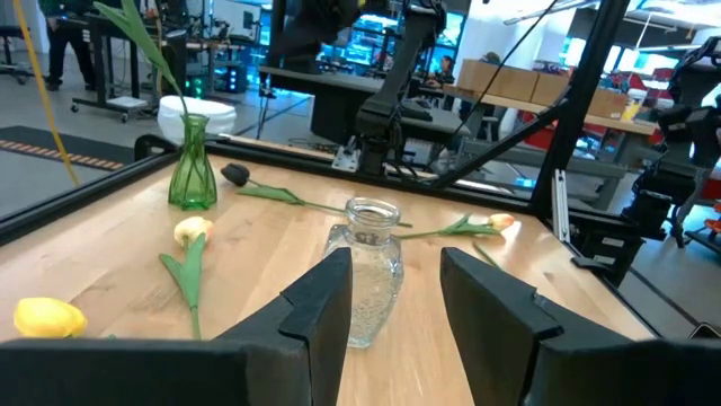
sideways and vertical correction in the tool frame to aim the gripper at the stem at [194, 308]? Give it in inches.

left: 6.4 in; down: 5.6 in

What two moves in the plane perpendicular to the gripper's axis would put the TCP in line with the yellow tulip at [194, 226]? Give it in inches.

left: 8.0 in; down: 4.2 in

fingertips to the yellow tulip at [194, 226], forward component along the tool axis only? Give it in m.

approximately 0.284 m

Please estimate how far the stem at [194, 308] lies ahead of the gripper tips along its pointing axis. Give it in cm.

approximately 17.9 cm

